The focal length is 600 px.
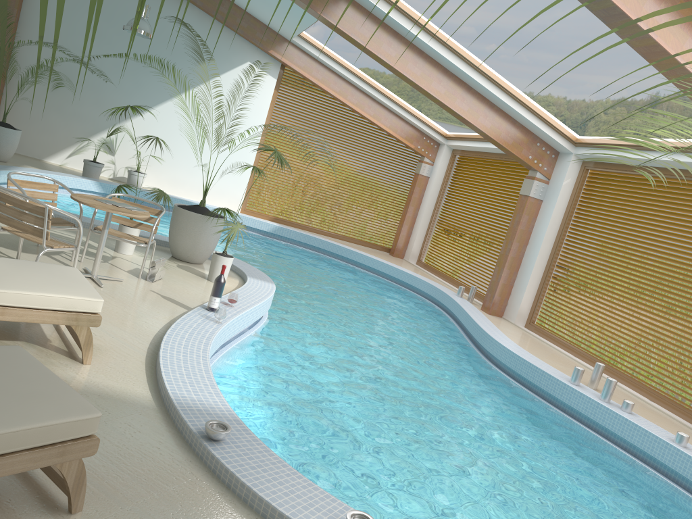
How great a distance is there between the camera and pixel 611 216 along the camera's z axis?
31.2 feet

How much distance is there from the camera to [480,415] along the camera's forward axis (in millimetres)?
5898

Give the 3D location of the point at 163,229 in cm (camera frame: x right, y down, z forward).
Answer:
(-328, -54, 1078)

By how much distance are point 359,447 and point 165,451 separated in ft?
5.63

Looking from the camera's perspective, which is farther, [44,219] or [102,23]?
[102,23]

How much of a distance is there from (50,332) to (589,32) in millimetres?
18604

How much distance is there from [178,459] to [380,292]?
27.2 ft

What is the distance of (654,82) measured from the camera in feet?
54.5

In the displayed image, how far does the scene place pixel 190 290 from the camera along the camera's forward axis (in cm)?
624

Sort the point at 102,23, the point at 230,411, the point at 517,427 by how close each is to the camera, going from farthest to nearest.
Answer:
the point at 102,23, the point at 517,427, the point at 230,411

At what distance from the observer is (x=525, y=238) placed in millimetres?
10547

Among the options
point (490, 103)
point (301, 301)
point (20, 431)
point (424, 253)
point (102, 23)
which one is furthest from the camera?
point (424, 253)

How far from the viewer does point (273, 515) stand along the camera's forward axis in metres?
2.71

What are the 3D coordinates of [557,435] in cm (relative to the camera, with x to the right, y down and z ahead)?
(213, 177, 602)

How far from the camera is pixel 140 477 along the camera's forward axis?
2763mm

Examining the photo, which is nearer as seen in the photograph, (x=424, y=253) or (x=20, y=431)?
(x=20, y=431)

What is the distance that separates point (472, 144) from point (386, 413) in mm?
9429

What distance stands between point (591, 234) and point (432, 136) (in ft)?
19.3

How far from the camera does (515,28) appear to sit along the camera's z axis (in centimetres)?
1919

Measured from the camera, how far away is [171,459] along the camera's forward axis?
298 cm

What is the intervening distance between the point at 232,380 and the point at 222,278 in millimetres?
982

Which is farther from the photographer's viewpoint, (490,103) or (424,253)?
(424,253)

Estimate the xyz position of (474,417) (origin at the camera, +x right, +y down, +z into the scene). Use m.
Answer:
(1.25, 1.53, 5.80)
